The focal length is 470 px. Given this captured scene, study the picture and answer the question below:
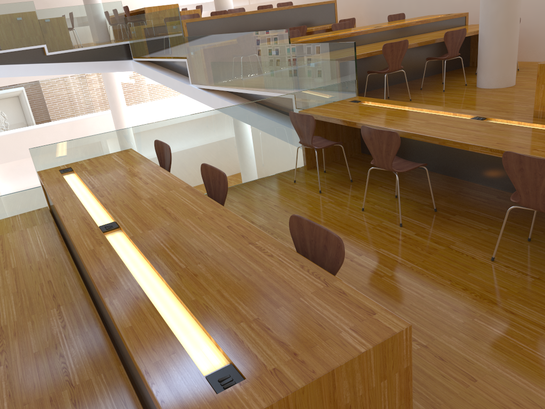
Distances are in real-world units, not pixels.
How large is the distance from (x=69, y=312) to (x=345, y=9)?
9369 millimetres

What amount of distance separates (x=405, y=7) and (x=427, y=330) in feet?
25.6

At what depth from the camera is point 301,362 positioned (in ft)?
4.47

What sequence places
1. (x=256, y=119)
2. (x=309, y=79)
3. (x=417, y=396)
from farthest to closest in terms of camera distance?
(x=309, y=79), (x=256, y=119), (x=417, y=396)

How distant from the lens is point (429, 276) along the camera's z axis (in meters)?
2.77

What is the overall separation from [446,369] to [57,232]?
2650 mm

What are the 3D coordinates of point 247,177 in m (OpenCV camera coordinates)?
(-0.25, -0.27, 4.67)

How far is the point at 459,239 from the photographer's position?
312 cm

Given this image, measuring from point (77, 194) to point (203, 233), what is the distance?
1.31m

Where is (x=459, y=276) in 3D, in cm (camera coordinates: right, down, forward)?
(108, 41, 274)

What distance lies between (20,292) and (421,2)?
319 inches

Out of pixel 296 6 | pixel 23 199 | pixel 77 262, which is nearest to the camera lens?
pixel 77 262

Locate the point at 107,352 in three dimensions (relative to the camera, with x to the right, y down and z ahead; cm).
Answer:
(-70, 63, 201)

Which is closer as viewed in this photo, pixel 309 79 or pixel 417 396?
pixel 417 396

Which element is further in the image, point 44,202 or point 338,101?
point 338,101

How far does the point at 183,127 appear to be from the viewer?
4.24 meters

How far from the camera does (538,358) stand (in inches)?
81.8

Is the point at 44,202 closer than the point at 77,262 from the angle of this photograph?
No

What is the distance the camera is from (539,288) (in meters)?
2.53

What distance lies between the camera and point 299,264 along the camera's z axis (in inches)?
74.0

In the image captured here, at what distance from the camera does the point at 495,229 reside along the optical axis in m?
3.19

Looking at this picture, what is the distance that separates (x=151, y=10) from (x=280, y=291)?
9736 mm

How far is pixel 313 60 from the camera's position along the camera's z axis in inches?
211
